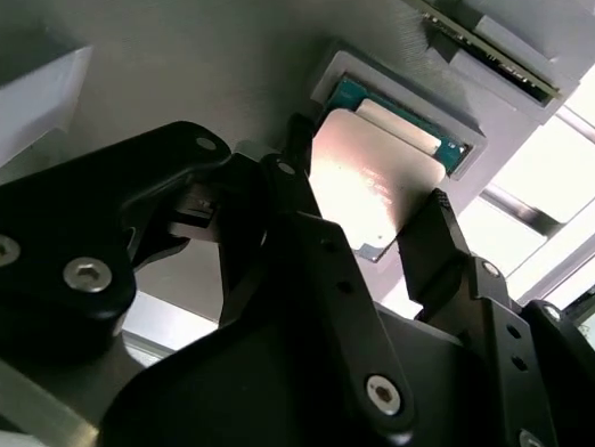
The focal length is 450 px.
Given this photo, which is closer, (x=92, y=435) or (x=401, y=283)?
(x=92, y=435)

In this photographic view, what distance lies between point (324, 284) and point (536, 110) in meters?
0.09

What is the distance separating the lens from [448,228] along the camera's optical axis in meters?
0.13

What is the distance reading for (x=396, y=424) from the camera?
0.200 feet

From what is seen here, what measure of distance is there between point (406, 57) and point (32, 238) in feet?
0.38

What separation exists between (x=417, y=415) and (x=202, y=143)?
0.08 m

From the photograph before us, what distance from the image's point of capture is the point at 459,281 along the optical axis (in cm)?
12.1

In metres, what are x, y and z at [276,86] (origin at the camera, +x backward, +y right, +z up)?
(-0.148, -0.007, 0.045)

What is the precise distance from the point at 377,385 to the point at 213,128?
11.6 centimetres

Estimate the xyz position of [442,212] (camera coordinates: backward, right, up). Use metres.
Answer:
(-0.139, 0.046, 0.003)

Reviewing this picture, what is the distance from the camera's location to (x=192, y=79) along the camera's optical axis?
0.15 metres

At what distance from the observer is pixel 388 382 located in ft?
0.22

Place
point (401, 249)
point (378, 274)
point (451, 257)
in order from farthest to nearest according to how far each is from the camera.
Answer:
point (378, 274)
point (401, 249)
point (451, 257)

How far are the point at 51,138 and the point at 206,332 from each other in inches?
4.44

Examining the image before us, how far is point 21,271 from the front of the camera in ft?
0.21

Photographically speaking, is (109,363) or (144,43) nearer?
(109,363)

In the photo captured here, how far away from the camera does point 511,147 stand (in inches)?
6.08

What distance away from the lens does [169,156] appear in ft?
0.33

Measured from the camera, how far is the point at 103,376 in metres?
0.06

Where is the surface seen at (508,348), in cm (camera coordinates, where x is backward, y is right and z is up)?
(-8.6, 4.1, -2.4)

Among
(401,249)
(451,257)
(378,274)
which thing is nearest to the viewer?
(451,257)

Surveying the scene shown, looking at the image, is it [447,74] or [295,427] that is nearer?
[295,427]
